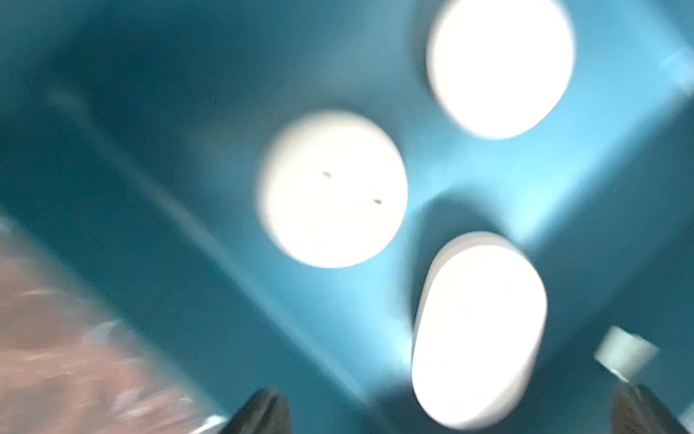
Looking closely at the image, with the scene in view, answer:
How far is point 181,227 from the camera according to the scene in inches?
7.57

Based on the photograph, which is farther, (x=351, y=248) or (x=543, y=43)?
(x=351, y=248)

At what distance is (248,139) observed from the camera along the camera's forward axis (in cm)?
18.8

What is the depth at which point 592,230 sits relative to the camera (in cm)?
18.2

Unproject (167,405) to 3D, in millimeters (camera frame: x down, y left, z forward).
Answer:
(66, 66, 221)

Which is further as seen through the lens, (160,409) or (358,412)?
(160,409)

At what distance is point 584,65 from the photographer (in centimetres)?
16.8

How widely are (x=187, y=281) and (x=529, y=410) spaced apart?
0.128 m

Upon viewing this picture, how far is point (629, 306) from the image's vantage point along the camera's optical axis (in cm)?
17.2

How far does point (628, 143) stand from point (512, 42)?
0.219ft

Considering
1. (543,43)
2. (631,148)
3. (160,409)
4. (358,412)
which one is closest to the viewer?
(543,43)

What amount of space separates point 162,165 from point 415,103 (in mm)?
95

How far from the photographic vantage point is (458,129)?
0.588 feet

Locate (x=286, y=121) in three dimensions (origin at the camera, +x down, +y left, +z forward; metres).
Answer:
(-0.034, 0.021, 0.185)

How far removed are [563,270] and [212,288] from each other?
0.426ft

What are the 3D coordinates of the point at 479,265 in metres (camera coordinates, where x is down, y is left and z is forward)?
(0.015, -0.046, 0.164)

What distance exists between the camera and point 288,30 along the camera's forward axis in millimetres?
178

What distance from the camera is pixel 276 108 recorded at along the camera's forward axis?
0.606 ft

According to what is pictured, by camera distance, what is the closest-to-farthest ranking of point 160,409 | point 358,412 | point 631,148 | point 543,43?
point 543,43
point 631,148
point 358,412
point 160,409

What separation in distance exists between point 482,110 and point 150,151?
0.397ft

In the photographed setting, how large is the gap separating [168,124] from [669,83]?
0.629 feet

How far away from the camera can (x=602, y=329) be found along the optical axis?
17.7 cm

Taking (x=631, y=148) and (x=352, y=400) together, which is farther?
(x=352, y=400)
